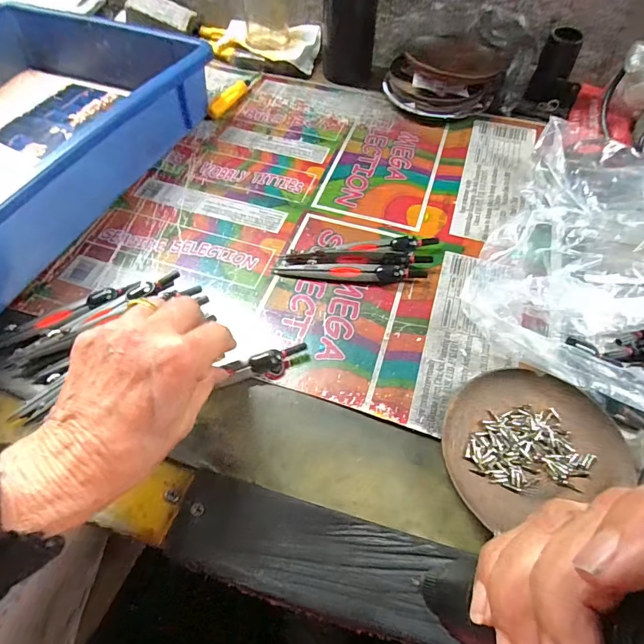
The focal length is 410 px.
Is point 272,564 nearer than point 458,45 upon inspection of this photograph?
Yes

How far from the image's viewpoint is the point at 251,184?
0.426 metres

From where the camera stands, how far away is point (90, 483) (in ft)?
0.611

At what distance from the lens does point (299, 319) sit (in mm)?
332

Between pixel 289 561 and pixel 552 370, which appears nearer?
pixel 289 561

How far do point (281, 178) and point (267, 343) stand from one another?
20.4 centimetres

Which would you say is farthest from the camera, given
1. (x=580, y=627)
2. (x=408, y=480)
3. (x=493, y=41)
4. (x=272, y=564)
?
(x=493, y=41)

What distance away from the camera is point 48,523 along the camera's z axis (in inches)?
6.96

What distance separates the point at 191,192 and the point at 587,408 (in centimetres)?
39.0

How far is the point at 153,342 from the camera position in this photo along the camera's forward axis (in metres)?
0.205

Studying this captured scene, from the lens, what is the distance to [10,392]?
291 mm

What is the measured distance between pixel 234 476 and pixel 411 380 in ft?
0.456

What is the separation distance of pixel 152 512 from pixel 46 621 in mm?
294

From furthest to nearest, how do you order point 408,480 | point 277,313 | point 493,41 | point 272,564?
point 493,41
point 277,313
point 408,480
point 272,564

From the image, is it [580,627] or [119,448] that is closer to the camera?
[580,627]

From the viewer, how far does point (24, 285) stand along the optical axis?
1.106 feet

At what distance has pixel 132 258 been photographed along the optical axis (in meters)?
0.367

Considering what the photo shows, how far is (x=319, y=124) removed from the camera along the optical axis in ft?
1.607

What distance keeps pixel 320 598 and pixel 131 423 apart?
138 mm

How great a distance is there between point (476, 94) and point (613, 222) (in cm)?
22.8

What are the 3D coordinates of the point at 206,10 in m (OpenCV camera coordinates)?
(-0.164, -0.443, 0.588)

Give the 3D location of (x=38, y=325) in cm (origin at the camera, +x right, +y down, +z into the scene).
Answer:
(-21.3, 0.2, 31.2)

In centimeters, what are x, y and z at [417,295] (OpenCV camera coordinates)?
(8.1, -2.3, 35.0)
